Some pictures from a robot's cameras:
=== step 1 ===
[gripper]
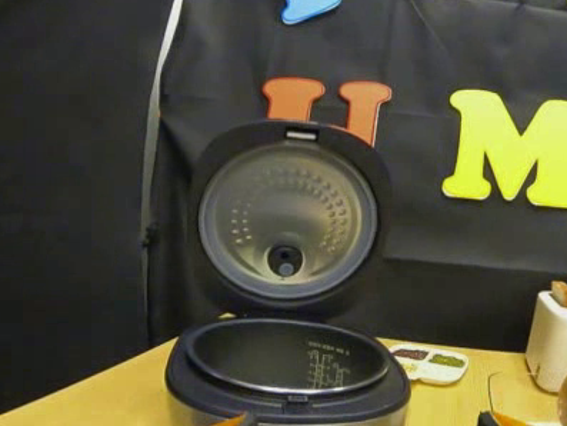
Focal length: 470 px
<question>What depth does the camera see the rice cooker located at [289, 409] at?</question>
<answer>32.9 cm</answer>
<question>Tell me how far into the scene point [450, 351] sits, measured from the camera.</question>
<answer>83.6 cm</answer>
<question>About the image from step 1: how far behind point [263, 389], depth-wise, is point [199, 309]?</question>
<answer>80.0 cm</answer>
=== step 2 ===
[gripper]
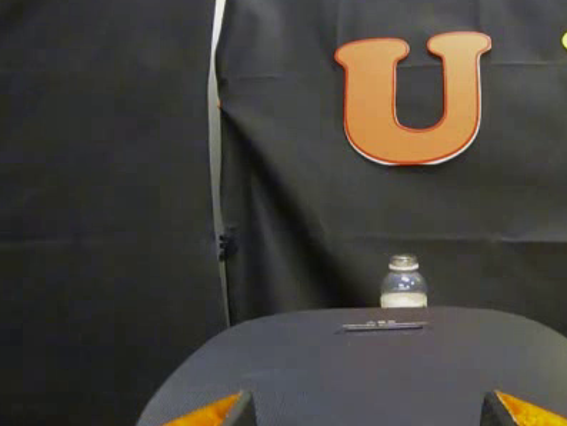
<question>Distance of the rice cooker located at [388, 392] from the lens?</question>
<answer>18.0 cm</answer>
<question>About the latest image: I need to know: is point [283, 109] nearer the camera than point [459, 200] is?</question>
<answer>Nope</answer>
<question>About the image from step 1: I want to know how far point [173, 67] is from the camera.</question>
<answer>114.3 cm</answer>
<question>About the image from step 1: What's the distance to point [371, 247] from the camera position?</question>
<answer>51.5 cm</answer>
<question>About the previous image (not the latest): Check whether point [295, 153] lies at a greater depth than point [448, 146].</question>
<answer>Nope</answer>
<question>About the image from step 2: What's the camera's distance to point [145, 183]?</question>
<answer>89.2 cm</answer>
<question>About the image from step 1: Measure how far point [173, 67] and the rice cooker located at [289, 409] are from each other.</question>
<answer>106.0 cm</answer>
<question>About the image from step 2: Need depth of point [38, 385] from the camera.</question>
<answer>73.6 cm</answer>
